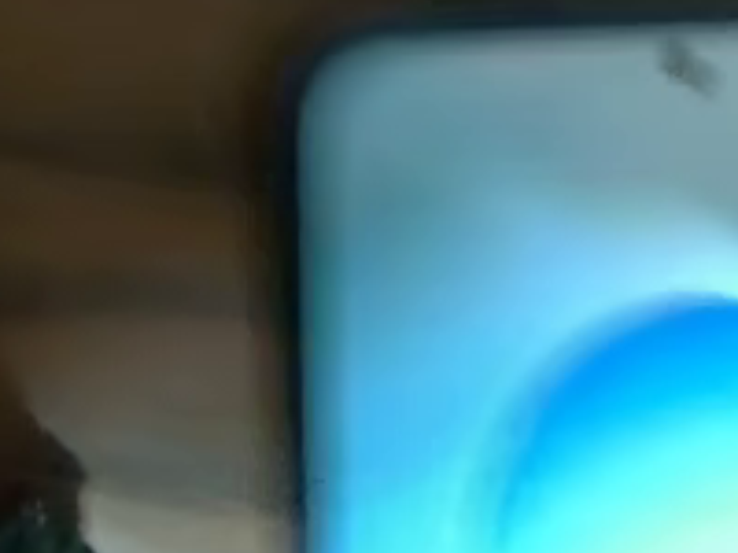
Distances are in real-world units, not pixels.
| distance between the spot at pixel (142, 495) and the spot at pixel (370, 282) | 2.6 cm |
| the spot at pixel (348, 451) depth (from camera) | 10.4 cm |
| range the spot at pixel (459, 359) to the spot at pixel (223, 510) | 2.4 cm |
